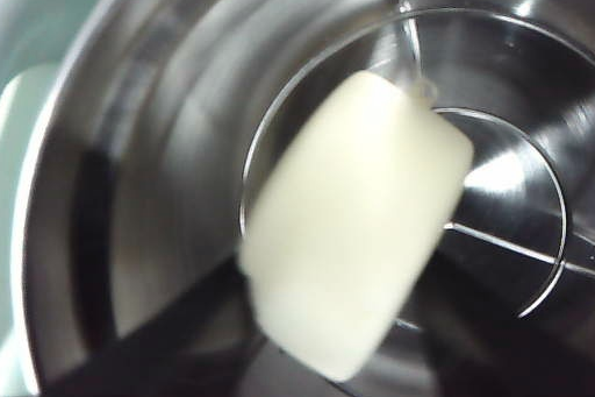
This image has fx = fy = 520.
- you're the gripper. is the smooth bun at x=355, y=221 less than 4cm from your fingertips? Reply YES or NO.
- YES
